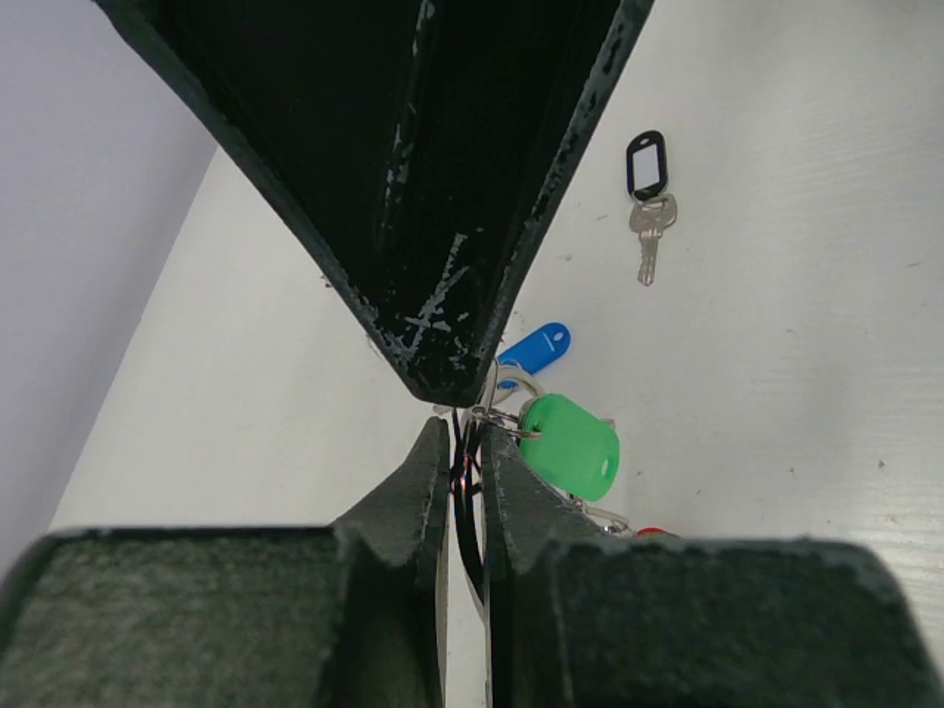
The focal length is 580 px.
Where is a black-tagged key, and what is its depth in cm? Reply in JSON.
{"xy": [646, 173], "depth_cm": 31.9}
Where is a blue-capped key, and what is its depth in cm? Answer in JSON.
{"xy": [546, 345], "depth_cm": 31.0}
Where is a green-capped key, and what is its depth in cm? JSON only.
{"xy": [575, 453], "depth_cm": 15.2}
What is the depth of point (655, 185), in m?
0.311
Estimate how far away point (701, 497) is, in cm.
23.9
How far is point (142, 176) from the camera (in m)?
0.665
